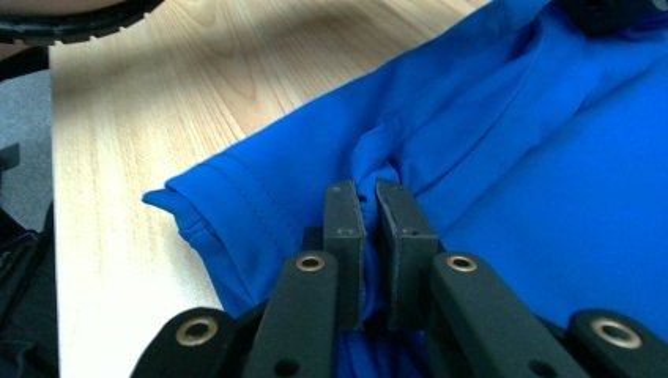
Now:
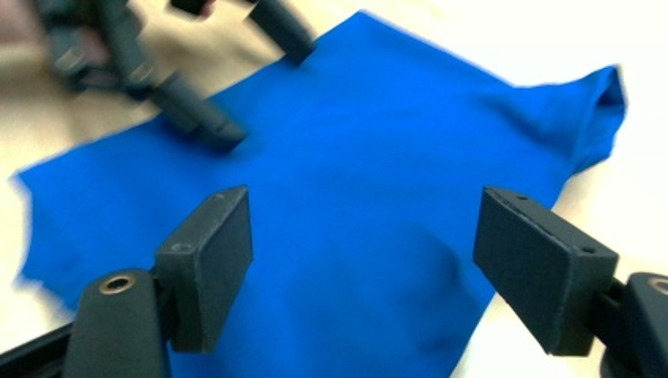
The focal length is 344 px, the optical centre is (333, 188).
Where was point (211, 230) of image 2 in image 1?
on the gripper
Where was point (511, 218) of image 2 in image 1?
on the gripper
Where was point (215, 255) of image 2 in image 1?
on the gripper
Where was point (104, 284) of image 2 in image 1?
on the gripper
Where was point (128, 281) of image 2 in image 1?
on the gripper
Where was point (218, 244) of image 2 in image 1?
on the gripper
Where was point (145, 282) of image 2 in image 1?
on the gripper
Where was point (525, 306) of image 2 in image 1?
on the gripper
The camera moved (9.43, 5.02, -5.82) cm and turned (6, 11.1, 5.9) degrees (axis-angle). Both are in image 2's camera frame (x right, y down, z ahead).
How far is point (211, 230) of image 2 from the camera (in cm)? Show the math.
Same point in image 1: it moves with the camera, so can't triangulate
Estimated depth ≈ 6.9 cm
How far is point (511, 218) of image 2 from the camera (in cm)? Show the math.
Same point in image 1: it moves with the camera, so can't triangulate
Estimated depth ≈ 8.0 cm
